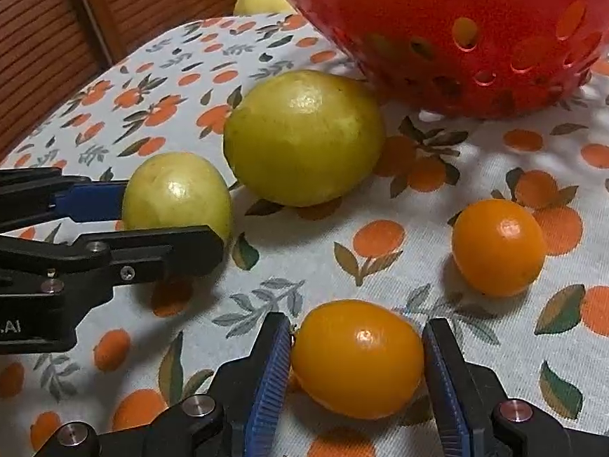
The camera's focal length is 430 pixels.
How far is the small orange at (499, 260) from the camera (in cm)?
14.6
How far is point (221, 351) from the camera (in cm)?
15.2
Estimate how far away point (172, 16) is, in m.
0.856
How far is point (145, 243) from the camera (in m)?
0.135
